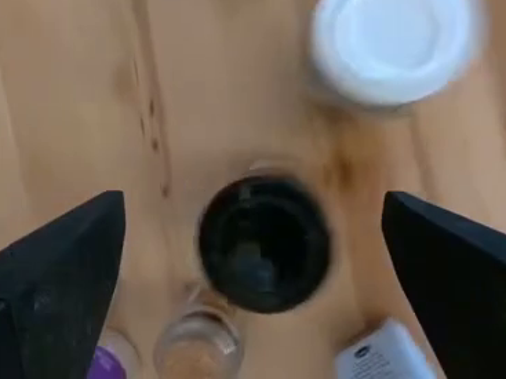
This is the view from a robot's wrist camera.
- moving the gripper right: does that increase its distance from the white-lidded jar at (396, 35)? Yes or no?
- No.
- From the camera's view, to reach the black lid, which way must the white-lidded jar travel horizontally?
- Left.
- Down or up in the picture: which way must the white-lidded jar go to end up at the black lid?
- Down.
